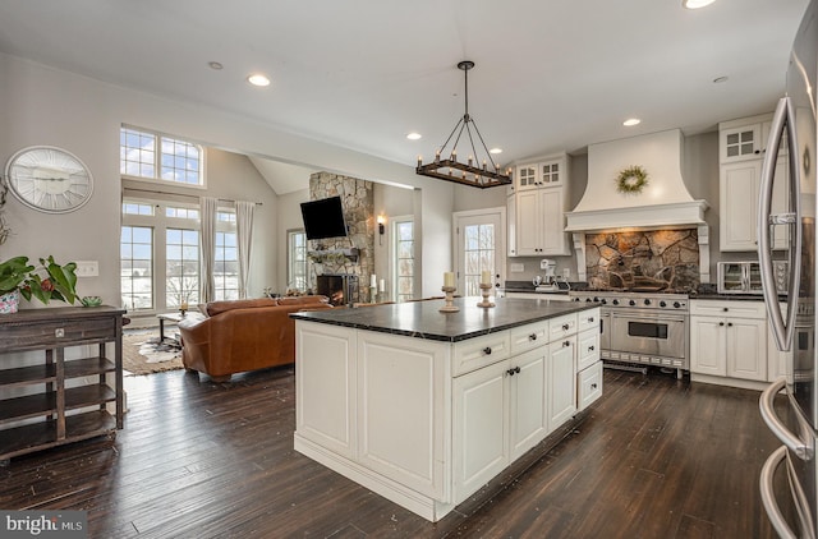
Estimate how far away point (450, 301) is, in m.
2.84
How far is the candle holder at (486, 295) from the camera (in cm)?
318.0
